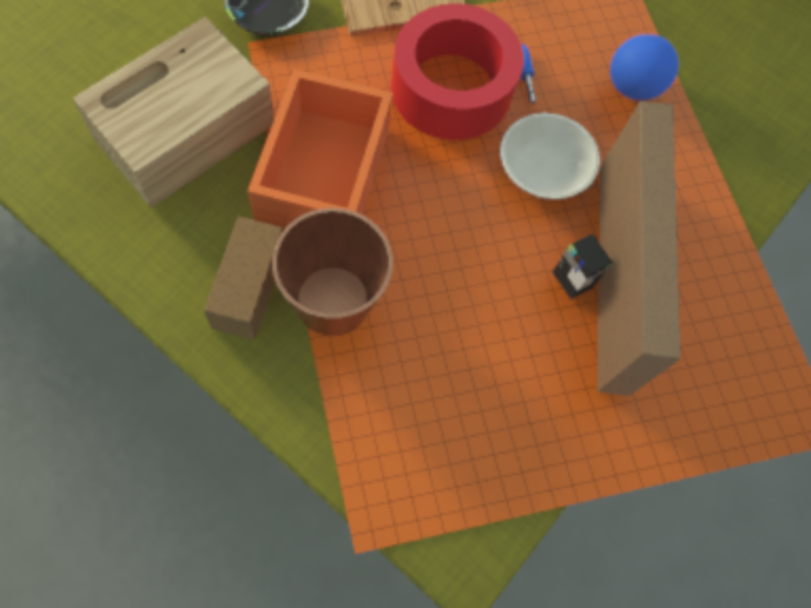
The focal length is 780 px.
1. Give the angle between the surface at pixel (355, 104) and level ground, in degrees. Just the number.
90
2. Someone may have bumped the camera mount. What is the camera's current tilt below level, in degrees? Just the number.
68
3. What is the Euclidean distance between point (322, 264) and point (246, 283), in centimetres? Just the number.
7
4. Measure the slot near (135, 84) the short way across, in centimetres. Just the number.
2
